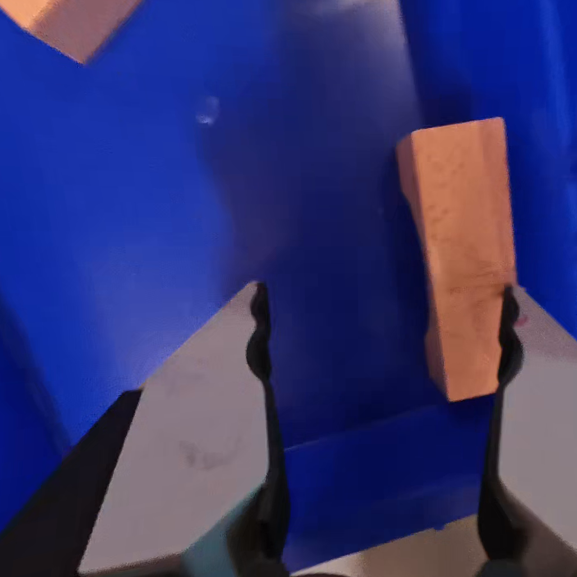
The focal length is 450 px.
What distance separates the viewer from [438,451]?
0.153 m

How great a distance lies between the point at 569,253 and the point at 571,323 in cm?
2.3

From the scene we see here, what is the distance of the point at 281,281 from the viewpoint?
0.176m

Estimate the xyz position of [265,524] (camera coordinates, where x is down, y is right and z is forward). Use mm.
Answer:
(37, -3, 71)

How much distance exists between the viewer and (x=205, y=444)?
81mm

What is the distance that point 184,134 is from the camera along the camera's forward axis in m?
0.170

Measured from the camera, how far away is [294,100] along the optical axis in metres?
0.165

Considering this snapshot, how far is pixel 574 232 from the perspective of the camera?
11.6 cm

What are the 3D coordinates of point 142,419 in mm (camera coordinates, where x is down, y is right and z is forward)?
(25, -25, 89)

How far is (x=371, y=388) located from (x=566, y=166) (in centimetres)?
10.9

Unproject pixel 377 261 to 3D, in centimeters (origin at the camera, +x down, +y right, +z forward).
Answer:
(-1.0, 3.7, 17.3)

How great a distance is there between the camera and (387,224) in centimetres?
17.0

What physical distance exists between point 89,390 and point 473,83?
0.177 m

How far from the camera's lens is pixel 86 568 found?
65 millimetres

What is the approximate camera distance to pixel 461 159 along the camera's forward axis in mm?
129
